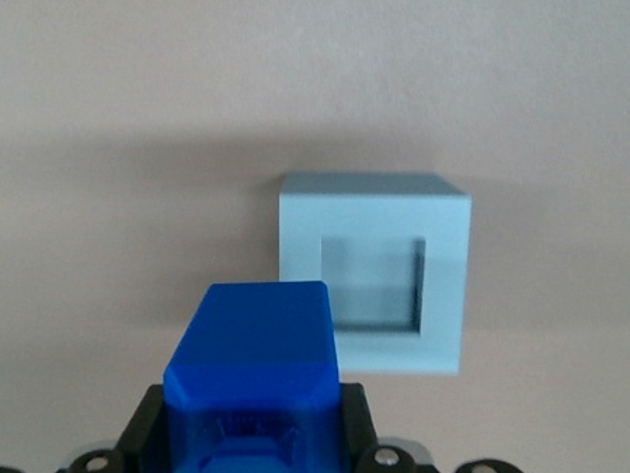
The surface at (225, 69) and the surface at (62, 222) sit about 141 millimeters from each other.
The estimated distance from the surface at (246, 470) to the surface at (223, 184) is 224 millimeters.
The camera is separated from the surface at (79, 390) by 363 millimeters.
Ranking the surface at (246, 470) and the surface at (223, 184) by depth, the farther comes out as the surface at (223, 184).
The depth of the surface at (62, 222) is 334 millimeters.
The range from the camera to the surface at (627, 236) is 340 millimeters.
